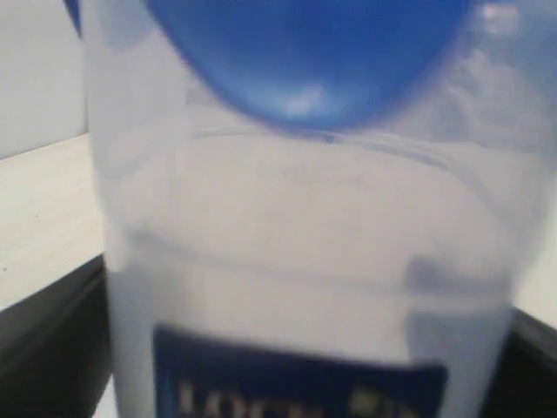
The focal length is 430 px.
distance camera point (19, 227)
About 0.32 m.

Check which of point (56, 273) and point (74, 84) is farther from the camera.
Point (74, 84) is the farther one.

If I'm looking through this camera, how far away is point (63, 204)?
It's roughly 0.37 m from the lens.

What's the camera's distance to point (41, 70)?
0.49 m, roughly.

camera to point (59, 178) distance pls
About 0.42 m.

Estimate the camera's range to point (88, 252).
That's 0.30 m.

